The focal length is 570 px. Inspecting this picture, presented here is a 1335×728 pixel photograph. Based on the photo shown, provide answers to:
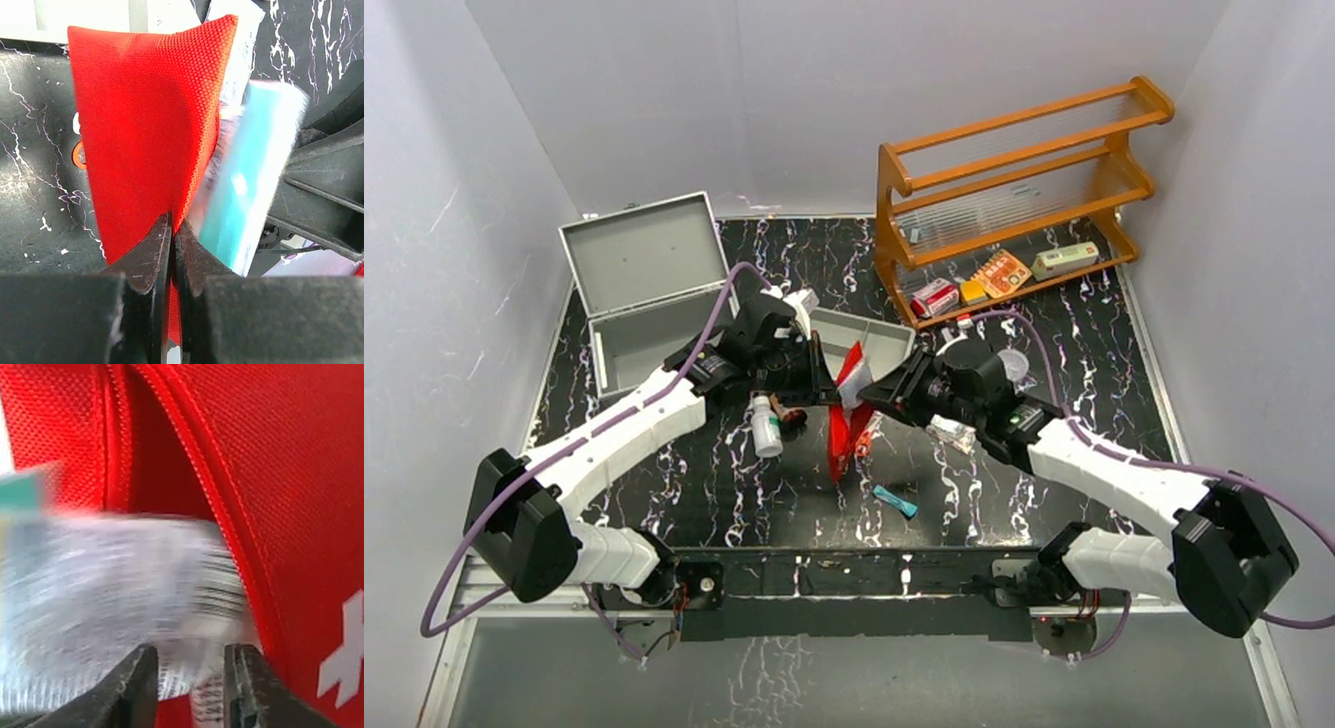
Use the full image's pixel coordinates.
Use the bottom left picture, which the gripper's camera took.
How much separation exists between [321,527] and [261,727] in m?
0.080

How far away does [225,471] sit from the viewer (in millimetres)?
133

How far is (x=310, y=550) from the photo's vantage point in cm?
15.2

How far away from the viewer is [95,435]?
13.3 cm

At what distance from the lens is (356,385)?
156 mm

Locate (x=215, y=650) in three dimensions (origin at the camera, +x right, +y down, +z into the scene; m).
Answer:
(0.009, 0.027, 0.145)

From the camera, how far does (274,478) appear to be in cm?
14.2

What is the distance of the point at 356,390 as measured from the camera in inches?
6.14

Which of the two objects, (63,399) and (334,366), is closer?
(63,399)

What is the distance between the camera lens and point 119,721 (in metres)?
0.100

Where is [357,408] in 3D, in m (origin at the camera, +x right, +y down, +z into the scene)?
(0.048, -0.038, 0.157)

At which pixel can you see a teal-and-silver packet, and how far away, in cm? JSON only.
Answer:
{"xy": [89, 599], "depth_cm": 13.8}

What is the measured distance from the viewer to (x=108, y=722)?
3.60 inches

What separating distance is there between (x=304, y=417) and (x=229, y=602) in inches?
1.99

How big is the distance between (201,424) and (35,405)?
3.7cm

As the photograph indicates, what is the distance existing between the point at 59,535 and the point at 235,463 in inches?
1.72
